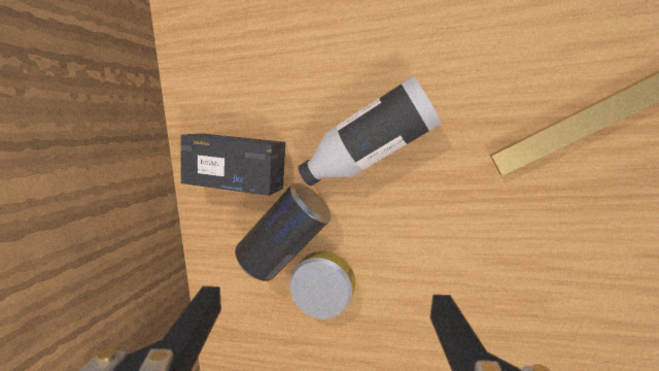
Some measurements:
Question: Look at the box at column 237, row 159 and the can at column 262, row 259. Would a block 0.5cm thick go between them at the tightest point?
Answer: Yes

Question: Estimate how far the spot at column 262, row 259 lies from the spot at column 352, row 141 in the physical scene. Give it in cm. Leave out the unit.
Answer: 18.1

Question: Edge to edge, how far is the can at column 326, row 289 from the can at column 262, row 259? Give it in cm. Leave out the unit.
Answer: 1.0

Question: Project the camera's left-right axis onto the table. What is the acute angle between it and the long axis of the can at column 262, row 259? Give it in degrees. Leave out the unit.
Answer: 47

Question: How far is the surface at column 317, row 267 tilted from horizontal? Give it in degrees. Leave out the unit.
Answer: 2

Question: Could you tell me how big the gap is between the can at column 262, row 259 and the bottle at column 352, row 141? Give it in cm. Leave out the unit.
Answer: 1.1

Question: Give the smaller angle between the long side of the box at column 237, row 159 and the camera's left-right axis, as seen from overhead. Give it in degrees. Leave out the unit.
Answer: 5

